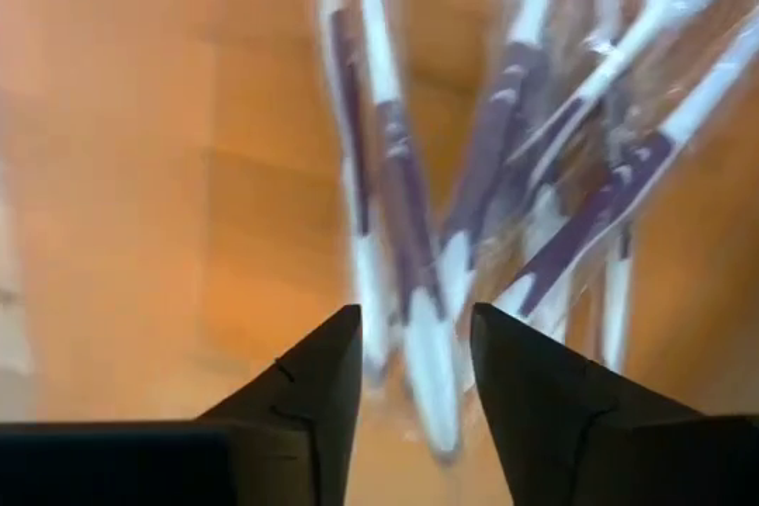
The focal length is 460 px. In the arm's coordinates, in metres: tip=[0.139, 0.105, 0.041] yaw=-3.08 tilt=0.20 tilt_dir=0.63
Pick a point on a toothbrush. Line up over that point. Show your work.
Toothbrush: pixel (607, 210)
Where the gripper would land: (434, 283)
Gap right in the image ≈ 0.042 m
Gap up in the image ≈ 0.022 m
Image right, in the arm's axes = (cos(yaw), sin(yaw)) = (cos(-3.08), sin(-3.08)) = (-0.998, -0.062)
Image up, in the arm's axes = (-sin(yaw), cos(yaw)) = (0.062, -0.998)
Move = gap right × image right + gap up × image up = 0.042 × (-0.998, -0.062) + 0.022 × (0.062, -0.998) = (-0.041, -0.025) m
New position = tip + move = (0.139, 0.105) + (-0.041, -0.025) = (0.098, 0.080) m
Distance to move = √((-0.041)² + (-0.025)²) = 0.048 m
Lined up before the move (within 0.02 m)? 0.048 ≥ 0.02, so no
